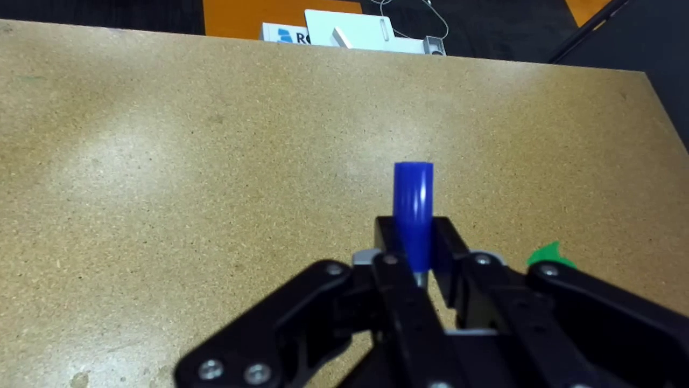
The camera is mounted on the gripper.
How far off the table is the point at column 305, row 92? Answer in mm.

0

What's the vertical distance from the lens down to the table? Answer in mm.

357

